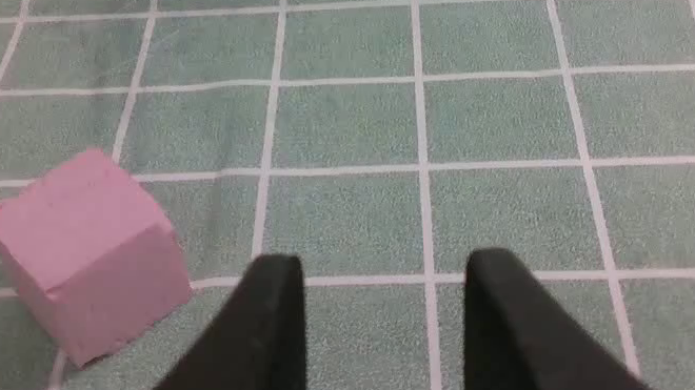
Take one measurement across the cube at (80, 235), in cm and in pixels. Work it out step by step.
True size ≈ 4.8 cm
Edges: (42, 176), (142, 332)
Size in the image = √((142 - 42)² + (332 - 176)²) = 185 px
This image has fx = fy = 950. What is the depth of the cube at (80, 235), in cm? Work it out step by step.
Distance from the camera = focal length · true size / size in the image = 950 · 4.8 / 185 = 24.6 cm
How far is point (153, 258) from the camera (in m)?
0.241
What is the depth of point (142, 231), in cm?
23.4
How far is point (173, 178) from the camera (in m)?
0.293
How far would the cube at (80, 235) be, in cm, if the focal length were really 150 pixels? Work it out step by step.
Distance from the camera = focal length · true size / size in the image = 150 · 4.8 / 185 = 3.9 cm
